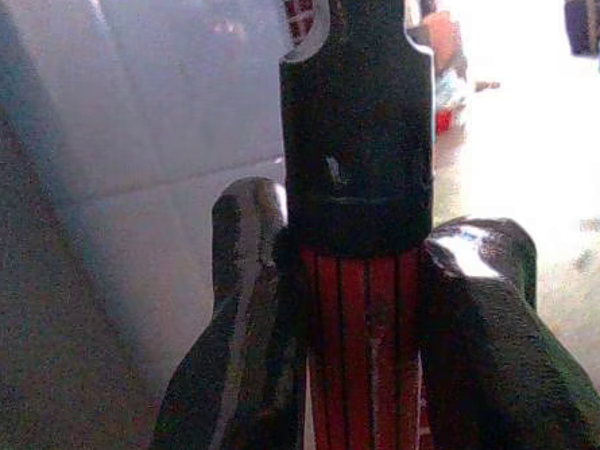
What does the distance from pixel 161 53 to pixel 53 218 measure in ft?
0.684

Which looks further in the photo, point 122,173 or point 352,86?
point 122,173

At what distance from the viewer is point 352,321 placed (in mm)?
87

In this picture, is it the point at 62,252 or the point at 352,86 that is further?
the point at 62,252

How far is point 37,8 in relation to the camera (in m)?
0.588

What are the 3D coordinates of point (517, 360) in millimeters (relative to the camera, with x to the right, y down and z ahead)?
(25, 15, 61)

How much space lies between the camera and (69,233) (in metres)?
0.689

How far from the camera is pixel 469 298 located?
0.236ft

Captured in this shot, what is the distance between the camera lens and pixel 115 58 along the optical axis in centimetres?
59.8

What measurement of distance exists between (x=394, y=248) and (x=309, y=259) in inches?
0.53

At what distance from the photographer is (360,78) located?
0.072 m

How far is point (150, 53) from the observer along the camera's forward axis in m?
0.590

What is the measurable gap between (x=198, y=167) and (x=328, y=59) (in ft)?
1.888

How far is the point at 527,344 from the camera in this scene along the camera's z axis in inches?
2.44

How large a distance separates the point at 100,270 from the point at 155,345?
0.125m

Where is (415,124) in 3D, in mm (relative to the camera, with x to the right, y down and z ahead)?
(15, -13, 72)

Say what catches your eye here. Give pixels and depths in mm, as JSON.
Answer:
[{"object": "black cap", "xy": [357, 108], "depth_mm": 74}]

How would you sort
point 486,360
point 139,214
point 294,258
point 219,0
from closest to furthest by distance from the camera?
point 486,360, point 294,258, point 219,0, point 139,214
